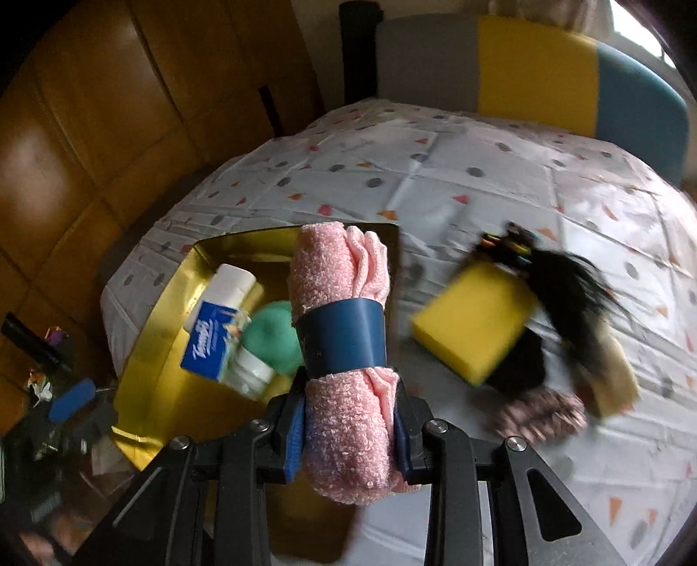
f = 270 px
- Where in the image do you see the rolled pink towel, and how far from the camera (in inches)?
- column 340, row 278, 4 inches
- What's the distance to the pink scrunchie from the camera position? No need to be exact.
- ~6 inches
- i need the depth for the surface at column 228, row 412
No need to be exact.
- ~9 inches
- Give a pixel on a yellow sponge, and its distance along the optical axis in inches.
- column 471, row 322, 7 inches
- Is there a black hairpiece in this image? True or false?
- true
